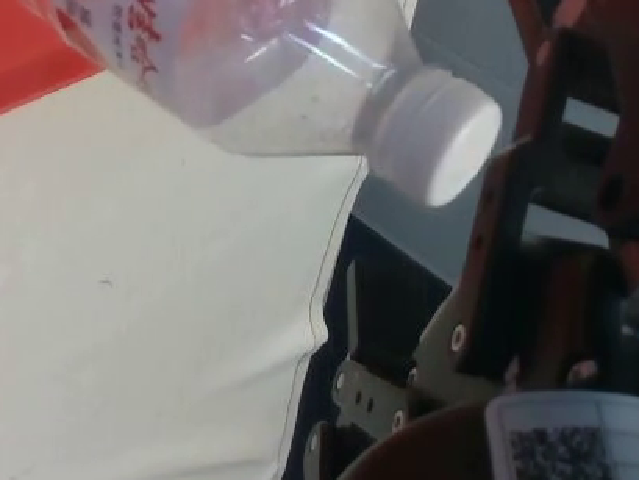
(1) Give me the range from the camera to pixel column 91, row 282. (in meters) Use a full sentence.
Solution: From the viewpoint of this photo, pixel column 91, row 282 is 0.576 meters away.
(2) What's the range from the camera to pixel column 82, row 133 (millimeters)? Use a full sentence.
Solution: Pixel column 82, row 133 lies at roughly 491 millimeters from the camera.
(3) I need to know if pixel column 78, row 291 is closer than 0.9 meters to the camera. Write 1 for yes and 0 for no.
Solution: 1
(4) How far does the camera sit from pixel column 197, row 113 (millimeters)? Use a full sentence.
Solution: The range from the camera to pixel column 197, row 113 is 251 millimeters.
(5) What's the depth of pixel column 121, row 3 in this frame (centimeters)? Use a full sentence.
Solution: The estimated depth of pixel column 121, row 3 from the camera is 24.7 centimeters.
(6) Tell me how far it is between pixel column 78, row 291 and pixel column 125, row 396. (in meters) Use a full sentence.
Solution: The distance from pixel column 78, row 291 to pixel column 125, row 396 is 0.152 meters.
